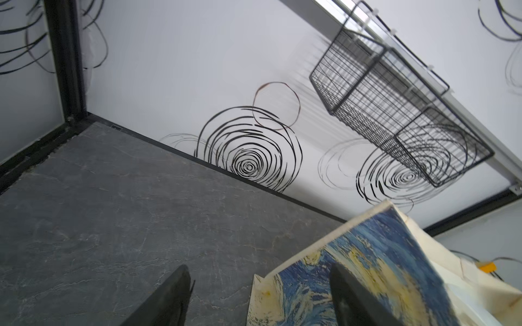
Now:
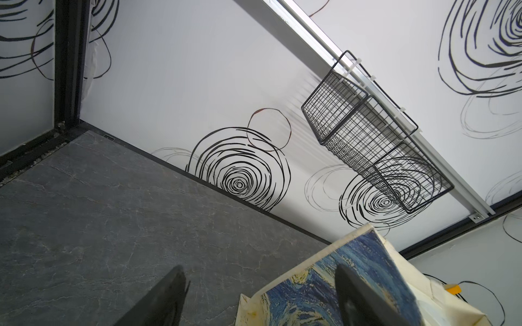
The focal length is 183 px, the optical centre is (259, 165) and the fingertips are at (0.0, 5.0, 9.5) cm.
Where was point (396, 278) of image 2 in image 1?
[419, 259]
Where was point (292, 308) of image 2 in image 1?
[305, 289]
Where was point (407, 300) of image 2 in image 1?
[433, 284]
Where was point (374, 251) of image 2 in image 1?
[394, 230]
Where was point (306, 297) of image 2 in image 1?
[319, 279]
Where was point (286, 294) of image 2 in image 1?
[298, 275]
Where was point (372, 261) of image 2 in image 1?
[391, 241]
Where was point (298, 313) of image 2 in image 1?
[311, 294]
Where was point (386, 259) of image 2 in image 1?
[408, 238]
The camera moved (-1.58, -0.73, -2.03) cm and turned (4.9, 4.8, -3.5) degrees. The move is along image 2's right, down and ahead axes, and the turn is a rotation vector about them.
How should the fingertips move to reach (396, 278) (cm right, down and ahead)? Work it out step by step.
Match in image 1: (419, 259)
Lens distortion: small
With the camera's turn undone = (419, 259) rotated by (-4.9, -4.8, 3.5) degrees = (394, 282)
Disparity in y = 282 - 278 = 4 px, too small to triangulate
Depth ~ 18.7 cm
Right of the camera ~ 14.1 cm
Down from the camera ~ 10.9 cm
From the fingertips = (right, down, depth) - fingertips = (14.1, 10.9, 18.7) - (0.0, 5.0, 9.5) = (14.1, 5.9, 9.2) cm
Between the fingers? no
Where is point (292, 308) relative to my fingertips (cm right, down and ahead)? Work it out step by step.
Match in image 1: (305, 289)
Lens distortion: small
With the camera's turn undone = (305, 289) rotated by (-4.9, -4.8, 3.5) degrees = (283, 313)
Disparity in x = 283 - 292 = -9 px, too small to triangulate
Depth ~ 27.3 cm
Right of the camera ~ 5.1 cm
Down from the camera ~ 20.1 cm
From the fingertips = (right, down, depth) - fingertips = (5.1, 20.1, 27.3) - (0.0, 5.0, 9.5) = (5.1, 15.1, 17.8) cm
Between the fingers? no
